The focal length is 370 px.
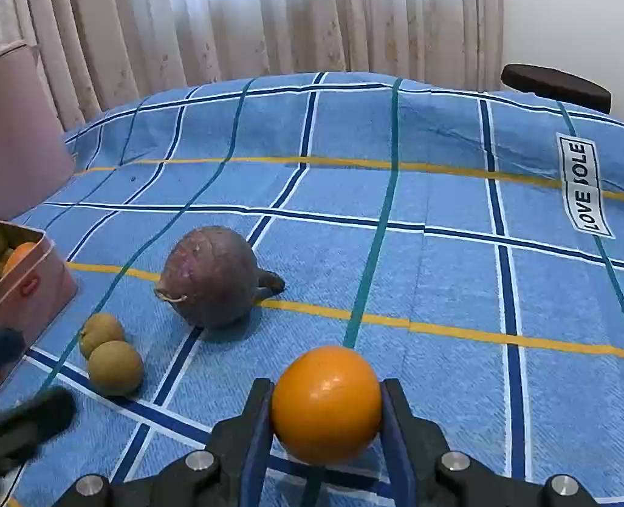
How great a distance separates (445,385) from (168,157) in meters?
0.347

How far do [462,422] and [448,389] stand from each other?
0.054 feet

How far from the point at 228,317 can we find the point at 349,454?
92 millimetres

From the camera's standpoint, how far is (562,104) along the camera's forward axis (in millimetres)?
262

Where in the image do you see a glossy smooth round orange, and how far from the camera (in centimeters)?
(327, 404), 9.8 centimeters

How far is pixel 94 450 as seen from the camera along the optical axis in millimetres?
130

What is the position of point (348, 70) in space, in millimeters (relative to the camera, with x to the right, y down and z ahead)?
(138, -730, 1352)

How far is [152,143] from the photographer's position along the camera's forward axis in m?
0.387

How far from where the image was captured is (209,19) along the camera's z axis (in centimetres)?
99.9

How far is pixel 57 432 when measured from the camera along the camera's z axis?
9.8 centimetres

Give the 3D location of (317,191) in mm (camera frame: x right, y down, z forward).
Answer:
(4, -47, 278)

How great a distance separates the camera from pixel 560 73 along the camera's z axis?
5.163 feet

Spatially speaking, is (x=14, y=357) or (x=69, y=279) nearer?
(x=14, y=357)

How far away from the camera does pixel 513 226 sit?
0.722 ft

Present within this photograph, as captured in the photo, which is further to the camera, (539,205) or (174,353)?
(539,205)

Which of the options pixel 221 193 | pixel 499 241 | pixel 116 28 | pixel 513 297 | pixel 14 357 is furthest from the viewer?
pixel 116 28

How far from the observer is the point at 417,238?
22.0cm

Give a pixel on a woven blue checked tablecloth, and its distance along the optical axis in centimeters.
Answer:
(441, 264), 19.9 centimeters

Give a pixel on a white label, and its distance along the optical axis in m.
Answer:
(585,195), 0.233 m

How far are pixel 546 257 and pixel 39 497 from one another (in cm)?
30.2
